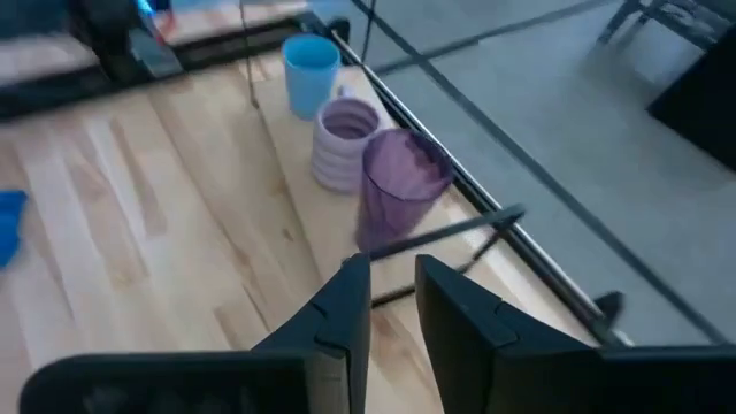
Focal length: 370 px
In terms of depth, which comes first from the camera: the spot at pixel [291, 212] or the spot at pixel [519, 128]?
the spot at pixel [291, 212]
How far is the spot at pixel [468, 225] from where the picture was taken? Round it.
approximately 36 cm
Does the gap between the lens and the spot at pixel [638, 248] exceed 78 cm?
yes
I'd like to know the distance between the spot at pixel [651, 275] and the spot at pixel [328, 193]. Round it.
approximately 189 cm
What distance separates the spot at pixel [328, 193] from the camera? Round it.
approximately 52 cm
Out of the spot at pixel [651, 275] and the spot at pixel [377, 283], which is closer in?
the spot at pixel [377, 283]
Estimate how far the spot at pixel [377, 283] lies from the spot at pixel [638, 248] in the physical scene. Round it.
approximately 190 cm
